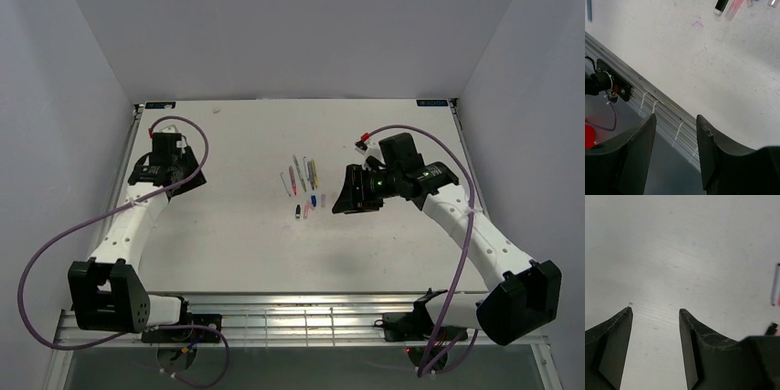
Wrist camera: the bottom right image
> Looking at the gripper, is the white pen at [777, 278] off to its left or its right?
Right for the white pen at [777, 278].
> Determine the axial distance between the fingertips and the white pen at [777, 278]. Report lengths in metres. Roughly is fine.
Roughly 0.15 m ahead of the tips.
